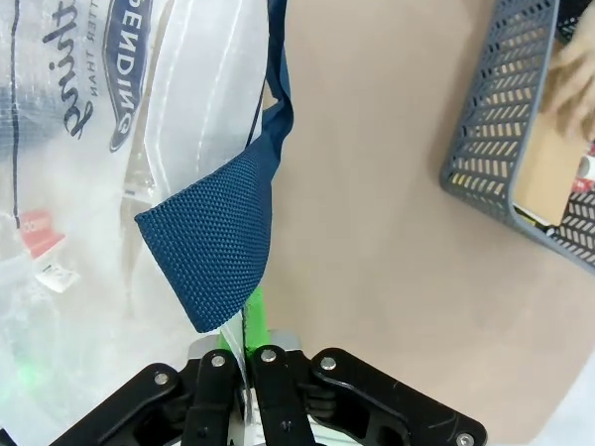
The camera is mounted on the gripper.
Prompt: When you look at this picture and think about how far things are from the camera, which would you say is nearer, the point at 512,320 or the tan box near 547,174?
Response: the tan box near 547,174

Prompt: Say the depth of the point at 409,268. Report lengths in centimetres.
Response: I'd say 38.4 cm.

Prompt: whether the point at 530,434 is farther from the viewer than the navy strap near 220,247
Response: yes

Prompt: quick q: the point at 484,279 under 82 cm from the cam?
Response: yes

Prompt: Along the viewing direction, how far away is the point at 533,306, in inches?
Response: About 16.1 in from the camera.

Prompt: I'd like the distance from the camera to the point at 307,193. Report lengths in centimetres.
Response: The point at 307,193 sits about 36.2 cm away.

